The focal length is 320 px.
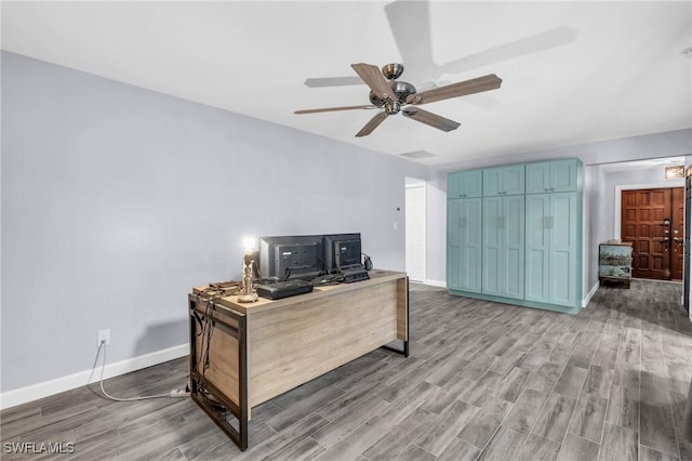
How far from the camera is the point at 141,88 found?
278cm

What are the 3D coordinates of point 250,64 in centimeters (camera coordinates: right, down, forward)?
(-71, -124, 239)

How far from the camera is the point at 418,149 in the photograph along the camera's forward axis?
495cm

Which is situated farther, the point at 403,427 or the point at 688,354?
the point at 688,354

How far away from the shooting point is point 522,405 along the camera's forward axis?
220 centimetres

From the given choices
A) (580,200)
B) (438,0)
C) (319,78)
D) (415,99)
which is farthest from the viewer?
(580,200)

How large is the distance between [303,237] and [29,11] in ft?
6.84

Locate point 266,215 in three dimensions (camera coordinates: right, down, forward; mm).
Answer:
(-901, -165, 3627)

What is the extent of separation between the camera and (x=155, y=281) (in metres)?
2.84

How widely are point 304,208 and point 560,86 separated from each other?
283 cm

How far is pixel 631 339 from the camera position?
3420mm

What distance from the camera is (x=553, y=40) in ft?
6.72

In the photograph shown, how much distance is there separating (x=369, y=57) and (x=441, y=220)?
4.31 metres

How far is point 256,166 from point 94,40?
1.68m

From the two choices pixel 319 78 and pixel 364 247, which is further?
pixel 364 247

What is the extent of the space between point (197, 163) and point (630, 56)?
3580 mm

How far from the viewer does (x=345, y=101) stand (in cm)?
304

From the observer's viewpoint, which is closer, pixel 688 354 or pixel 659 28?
pixel 659 28

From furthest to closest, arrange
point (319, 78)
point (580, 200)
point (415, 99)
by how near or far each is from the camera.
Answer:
point (580, 200), point (319, 78), point (415, 99)

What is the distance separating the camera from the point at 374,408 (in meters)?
2.17

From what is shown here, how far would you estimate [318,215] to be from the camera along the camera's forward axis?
418 cm

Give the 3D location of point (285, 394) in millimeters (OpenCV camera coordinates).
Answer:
(-444, 1213, 2369)

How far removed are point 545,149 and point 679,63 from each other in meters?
2.66
